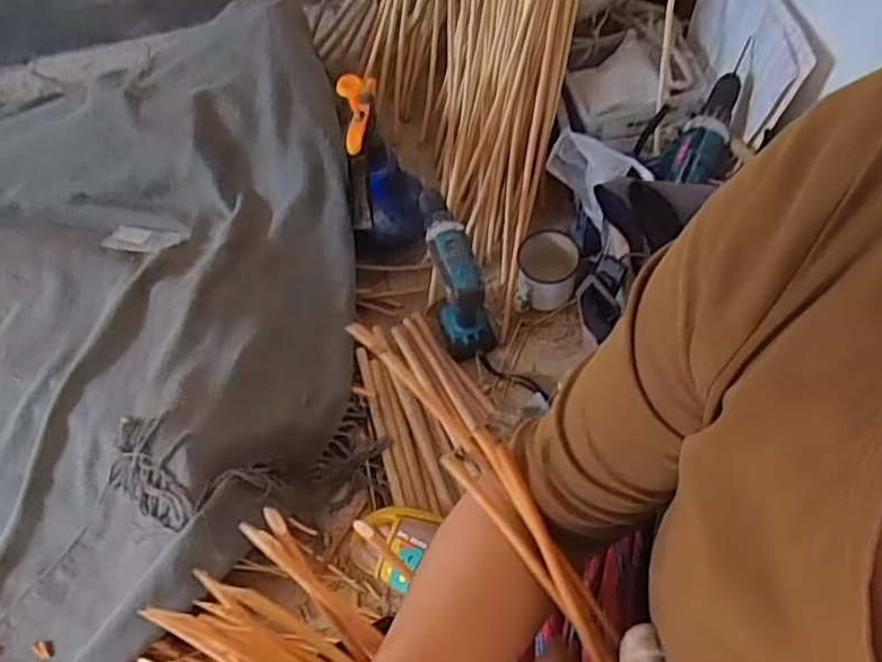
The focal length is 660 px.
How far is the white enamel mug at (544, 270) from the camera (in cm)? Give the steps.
Edges: (548, 229), (548, 312)
True size ≈ 12.9 cm
Size in pixels = 312 - 229 = 83 px
Distance from the camera = focal length * true size / size in pixels = 660 * 12.9 / 83 = 102.6 cm
